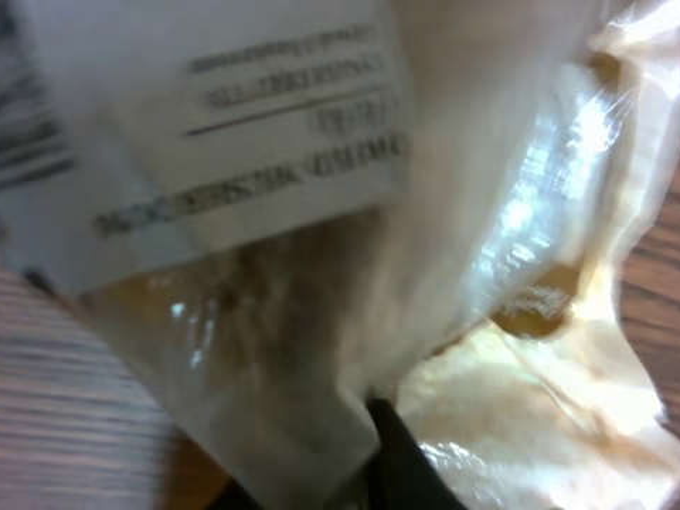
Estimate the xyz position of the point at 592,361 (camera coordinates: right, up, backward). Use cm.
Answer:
(6.6, -2.8, -12.0)

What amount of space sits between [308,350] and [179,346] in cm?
2.8

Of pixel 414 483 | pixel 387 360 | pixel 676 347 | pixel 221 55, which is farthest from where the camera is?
pixel 676 347

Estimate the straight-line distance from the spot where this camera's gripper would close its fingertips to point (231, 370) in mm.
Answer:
26

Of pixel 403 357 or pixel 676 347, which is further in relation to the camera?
pixel 676 347

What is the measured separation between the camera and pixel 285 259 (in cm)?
9.7

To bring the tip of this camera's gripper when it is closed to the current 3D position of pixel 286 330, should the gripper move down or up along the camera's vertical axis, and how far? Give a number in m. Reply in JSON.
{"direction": "up", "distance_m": 0.018}

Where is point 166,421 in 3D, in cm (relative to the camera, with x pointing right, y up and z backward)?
(-4.2, -4.1, -11.2)

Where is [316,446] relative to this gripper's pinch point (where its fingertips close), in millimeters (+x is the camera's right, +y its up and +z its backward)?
(-4, 4, 22)

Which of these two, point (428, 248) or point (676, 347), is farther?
point (676, 347)

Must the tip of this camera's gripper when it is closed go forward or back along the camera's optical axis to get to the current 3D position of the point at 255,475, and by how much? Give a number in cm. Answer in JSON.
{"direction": "back", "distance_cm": 3.3}

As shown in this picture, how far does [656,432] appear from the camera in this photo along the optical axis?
5.34 inches

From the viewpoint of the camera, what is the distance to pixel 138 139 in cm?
8.6

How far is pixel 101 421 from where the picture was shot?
0.110 meters

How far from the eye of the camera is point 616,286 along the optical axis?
11.7 centimetres

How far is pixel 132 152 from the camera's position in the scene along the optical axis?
8.6cm

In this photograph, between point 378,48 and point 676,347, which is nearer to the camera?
point 378,48

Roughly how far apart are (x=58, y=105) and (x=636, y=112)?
0.118 metres

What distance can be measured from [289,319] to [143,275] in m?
0.031

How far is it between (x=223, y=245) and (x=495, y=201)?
60mm

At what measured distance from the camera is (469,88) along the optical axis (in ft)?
0.308

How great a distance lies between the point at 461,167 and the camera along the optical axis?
9.9 cm

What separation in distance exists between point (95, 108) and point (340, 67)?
0.046 meters

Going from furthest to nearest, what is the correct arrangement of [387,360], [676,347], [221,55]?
1. [676,347]
2. [387,360]
3. [221,55]

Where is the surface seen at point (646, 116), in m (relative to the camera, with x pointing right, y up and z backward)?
(0.069, 0.031, -0.102)

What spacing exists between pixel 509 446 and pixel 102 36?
0.129m

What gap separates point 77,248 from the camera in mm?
90
